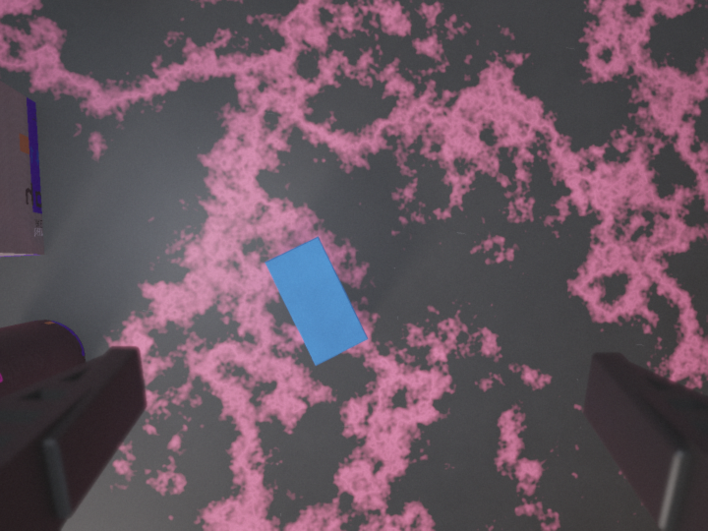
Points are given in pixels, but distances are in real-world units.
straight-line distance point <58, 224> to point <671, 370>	450 mm.
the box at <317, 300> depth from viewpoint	332 mm.
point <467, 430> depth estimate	391 mm.
